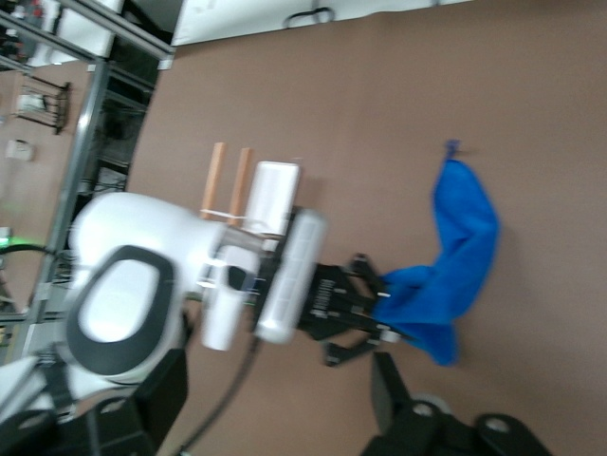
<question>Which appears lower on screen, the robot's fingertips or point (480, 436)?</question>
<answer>point (480, 436)</answer>
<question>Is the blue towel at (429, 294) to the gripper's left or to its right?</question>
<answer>right</answer>
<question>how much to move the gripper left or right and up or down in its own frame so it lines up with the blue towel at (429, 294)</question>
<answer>right: 16.1 cm, then down: 5.1 cm</answer>
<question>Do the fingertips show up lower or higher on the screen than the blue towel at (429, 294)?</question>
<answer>lower</answer>
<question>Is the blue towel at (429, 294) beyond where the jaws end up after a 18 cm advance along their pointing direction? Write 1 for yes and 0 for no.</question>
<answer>1</answer>
